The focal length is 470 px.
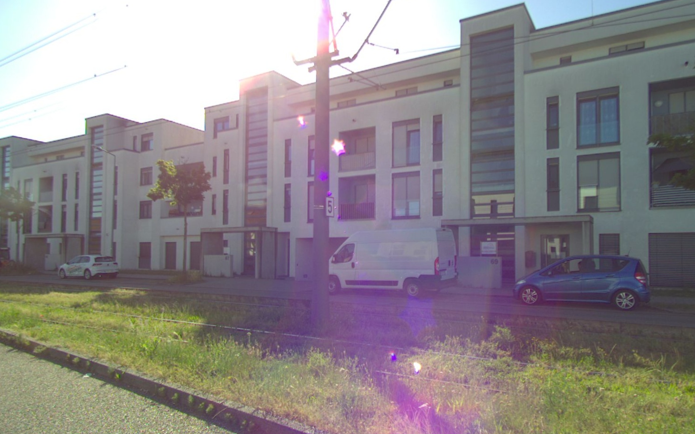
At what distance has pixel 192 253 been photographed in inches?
1447

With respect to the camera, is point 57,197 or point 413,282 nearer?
point 413,282

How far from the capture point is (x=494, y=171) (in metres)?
23.1

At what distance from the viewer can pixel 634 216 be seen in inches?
777

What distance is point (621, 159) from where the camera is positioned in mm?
20184

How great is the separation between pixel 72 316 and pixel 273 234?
16.9 meters

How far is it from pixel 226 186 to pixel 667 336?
2839cm

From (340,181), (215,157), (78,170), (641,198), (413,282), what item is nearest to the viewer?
(413,282)

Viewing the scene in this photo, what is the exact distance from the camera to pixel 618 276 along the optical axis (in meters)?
13.3

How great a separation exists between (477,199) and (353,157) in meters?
7.41

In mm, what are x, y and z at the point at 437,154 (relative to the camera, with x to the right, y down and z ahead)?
(4693, -3142, 24627)

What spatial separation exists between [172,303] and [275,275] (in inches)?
531

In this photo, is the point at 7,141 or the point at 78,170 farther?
the point at 7,141

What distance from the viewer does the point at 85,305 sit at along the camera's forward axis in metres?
13.1

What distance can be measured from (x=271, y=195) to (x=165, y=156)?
45.8ft

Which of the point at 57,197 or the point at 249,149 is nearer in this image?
the point at 249,149

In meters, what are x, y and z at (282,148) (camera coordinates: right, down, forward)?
(-4.16, -4.26, 30.19)

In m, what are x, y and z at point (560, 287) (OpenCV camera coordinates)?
(6.40, 2.06, 14.06)

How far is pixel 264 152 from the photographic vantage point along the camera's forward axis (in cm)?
3406

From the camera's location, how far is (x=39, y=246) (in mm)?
40485

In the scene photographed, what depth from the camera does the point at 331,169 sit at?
28.0m

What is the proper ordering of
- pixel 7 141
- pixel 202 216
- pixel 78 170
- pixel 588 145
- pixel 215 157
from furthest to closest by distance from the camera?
pixel 7 141, pixel 78 170, pixel 202 216, pixel 215 157, pixel 588 145

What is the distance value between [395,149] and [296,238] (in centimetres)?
819
